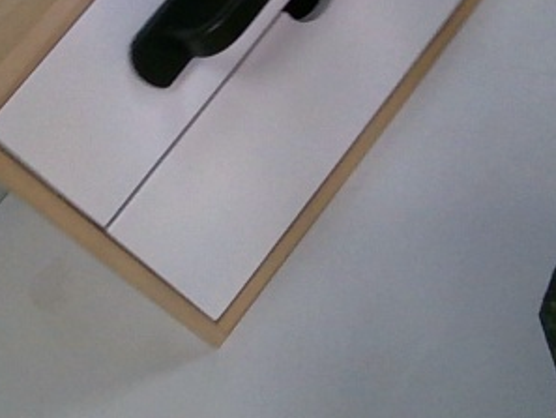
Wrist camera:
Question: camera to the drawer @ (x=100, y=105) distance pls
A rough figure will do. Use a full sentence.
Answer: The estimated depth of the drawer @ (x=100, y=105) from the camera is 32 centimeters.

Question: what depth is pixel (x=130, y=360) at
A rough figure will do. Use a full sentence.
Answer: The camera sees pixel (x=130, y=360) at a depth of 46 centimeters.

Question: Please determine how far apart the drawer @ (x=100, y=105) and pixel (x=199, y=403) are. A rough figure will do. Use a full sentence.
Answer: A straight line from the drawer @ (x=100, y=105) to pixel (x=199, y=403) would be 18 centimeters long.

